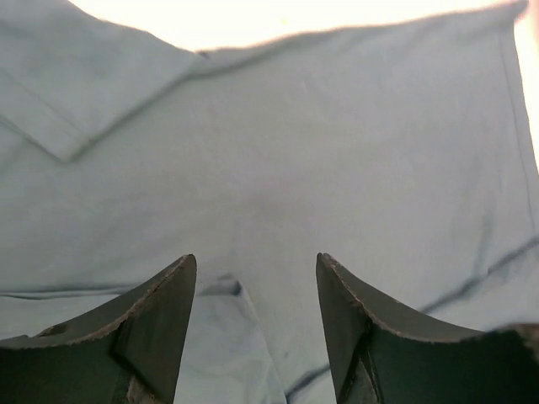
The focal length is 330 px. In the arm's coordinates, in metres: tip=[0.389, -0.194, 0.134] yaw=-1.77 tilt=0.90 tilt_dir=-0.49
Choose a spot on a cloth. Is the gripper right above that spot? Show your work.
Cloth: pixel (371, 146)
Spot straight below the gripper: (211, 236)
Gap right in the image ~ 0.156 m
Gap up in the image ~ 0.083 m
Image right, in the arm's axes = (cos(yaw), sin(yaw)) = (cos(-1.77), sin(-1.77)) = (-0.198, -0.980)
Image up, in the arm's axes = (-sin(yaw), cos(yaw)) = (0.980, -0.198)
Move = gap right * image right + gap up * image up = 0.156 * (-0.198, -0.980) + 0.083 * (0.980, -0.198) = (0.050, -0.169) m
New position = tip + move = (0.389, -0.194) + (0.050, -0.169) = (0.439, -0.363) m
Distance to move = sqrt(0.050**2 + (-0.169)**2) = 0.176 m
Lined up (within 0.02 m)? 0.176 >= 0.02, so no
